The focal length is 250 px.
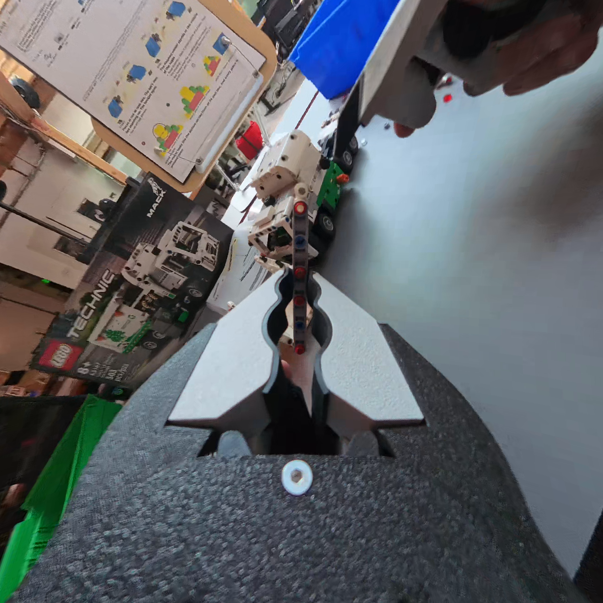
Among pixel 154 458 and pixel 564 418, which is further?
pixel 564 418

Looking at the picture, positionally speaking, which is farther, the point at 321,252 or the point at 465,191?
the point at 321,252

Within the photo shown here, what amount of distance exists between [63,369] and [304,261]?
1.553ft

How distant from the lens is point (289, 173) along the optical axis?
0.267m

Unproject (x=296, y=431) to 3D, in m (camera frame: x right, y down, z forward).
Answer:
(-0.004, 0.104, 0.202)

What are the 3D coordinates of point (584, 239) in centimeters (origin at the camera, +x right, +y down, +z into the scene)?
(15.9, -3.5, 14.2)

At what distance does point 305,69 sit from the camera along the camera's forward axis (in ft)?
1.571

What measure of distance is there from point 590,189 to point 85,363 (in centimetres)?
60.7

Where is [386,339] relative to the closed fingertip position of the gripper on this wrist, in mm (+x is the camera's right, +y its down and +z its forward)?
(30, 28, -63)

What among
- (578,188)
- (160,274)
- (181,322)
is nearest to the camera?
(578,188)

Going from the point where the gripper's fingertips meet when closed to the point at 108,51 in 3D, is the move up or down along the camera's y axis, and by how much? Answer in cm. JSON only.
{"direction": "up", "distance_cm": 45.1}

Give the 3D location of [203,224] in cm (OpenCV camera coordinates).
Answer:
(-18.8, -14.9, 48.8)

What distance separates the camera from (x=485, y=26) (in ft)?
0.405

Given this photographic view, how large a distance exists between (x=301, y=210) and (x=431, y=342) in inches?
4.97

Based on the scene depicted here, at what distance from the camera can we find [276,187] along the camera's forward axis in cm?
29.2

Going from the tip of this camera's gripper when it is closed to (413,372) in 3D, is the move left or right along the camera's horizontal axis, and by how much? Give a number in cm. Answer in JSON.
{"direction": "right", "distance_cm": 3.4}

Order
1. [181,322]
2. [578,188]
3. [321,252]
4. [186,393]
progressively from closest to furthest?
[186,393] → [578,188] → [321,252] → [181,322]

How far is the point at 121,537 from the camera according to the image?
1.66 inches

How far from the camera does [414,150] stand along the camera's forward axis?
27.4 centimetres

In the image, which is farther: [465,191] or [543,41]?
[465,191]

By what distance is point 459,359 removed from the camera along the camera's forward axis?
0.520ft

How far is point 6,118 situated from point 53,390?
4720 mm

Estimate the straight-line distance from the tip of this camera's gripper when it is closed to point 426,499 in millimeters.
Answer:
120

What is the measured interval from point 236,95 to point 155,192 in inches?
9.70

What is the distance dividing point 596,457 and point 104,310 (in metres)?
0.546

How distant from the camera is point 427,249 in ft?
0.684

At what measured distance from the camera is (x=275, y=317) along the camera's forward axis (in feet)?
0.335
